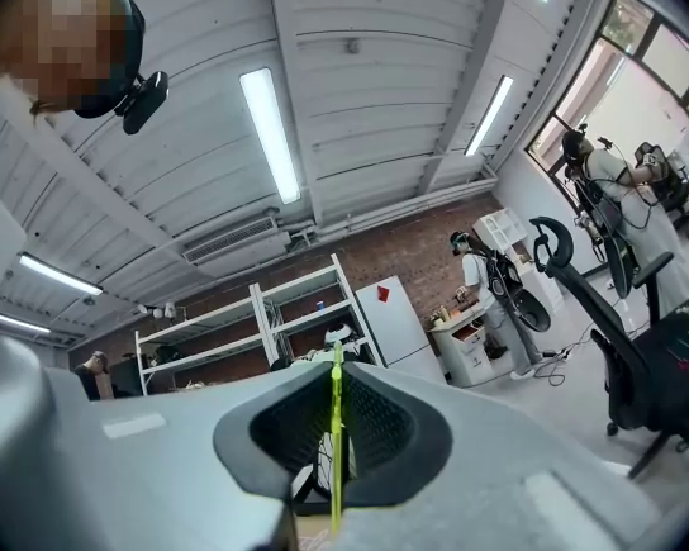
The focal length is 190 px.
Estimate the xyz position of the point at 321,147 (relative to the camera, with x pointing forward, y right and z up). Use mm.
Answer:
(1776, -243, 1353)

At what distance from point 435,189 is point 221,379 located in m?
4.739

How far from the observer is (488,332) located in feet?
7.360

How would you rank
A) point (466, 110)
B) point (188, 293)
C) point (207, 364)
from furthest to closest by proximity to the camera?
1. point (188, 293)
2. point (207, 364)
3. point (466, 110)

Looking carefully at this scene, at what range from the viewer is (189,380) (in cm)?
214.9

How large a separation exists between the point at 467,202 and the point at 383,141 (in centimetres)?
238.7

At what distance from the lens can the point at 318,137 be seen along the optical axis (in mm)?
1655

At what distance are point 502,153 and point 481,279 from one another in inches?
126.18

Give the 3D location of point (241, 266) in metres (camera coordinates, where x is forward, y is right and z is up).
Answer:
(2.625, -1.534, 0.126)

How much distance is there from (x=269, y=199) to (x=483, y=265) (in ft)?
7.866

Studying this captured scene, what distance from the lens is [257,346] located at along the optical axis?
2.396 metres

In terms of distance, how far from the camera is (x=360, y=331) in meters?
2.146

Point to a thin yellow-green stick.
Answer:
(336, 450)

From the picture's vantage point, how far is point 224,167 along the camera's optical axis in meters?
1.513

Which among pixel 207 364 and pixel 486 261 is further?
pixel 207 364

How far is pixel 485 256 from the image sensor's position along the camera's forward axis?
1.534m

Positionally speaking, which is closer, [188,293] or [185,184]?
[185,184]

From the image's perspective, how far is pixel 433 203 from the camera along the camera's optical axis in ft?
9.968
